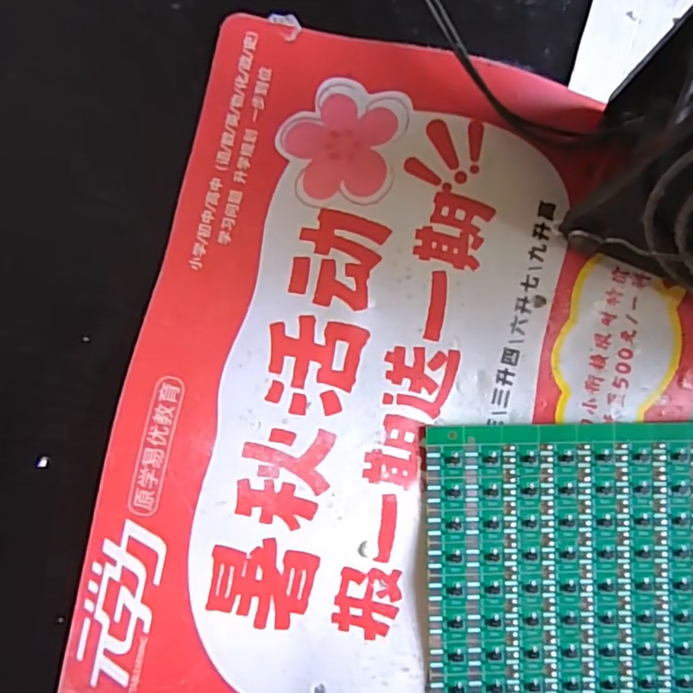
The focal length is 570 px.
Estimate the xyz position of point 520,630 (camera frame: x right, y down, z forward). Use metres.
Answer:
(0.046, 0.075, 0.147)

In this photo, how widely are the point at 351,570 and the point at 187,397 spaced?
0.06m

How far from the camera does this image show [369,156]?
153 mm

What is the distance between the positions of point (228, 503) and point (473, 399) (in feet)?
0.23

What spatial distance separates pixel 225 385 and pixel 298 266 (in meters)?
0.04

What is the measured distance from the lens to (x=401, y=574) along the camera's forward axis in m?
0.15

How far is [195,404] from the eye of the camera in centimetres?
14.7

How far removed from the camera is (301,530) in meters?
0.15

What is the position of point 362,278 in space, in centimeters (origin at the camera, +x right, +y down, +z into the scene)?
(0.5, -1.8, 15.2)

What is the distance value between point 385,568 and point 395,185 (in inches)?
4.05

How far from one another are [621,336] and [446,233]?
5.6 cm

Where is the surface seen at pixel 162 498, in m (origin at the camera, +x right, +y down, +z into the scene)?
(-0.047, 0.039, 0.147)

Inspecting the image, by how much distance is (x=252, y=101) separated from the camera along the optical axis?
0.510ft

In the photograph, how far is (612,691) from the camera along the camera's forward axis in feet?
0.48

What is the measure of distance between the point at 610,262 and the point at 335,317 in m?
0.08

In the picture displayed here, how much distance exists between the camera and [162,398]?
147mm

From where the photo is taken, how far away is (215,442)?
0.481ft

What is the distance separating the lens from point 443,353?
0.500ft
